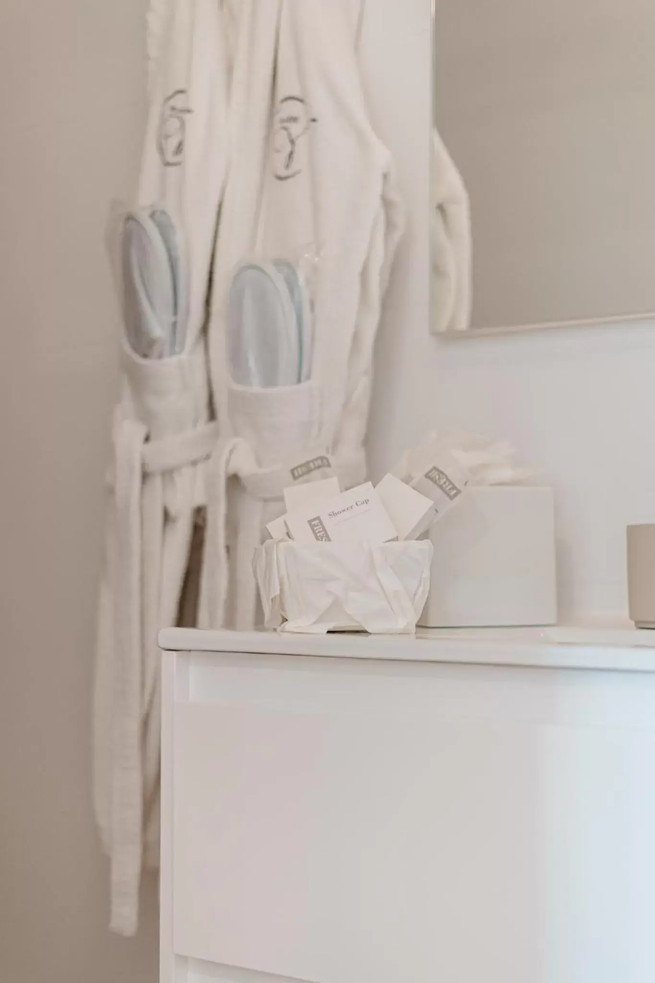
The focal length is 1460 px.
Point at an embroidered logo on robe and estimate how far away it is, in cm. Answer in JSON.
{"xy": [290, 136], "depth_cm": 168.7}
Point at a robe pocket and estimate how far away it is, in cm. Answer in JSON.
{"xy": [168, 389], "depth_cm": 163.9}
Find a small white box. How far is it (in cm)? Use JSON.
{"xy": [494, 560], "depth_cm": 144.7}
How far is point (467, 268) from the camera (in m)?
1.654
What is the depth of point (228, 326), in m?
1.625
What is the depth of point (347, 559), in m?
1.347
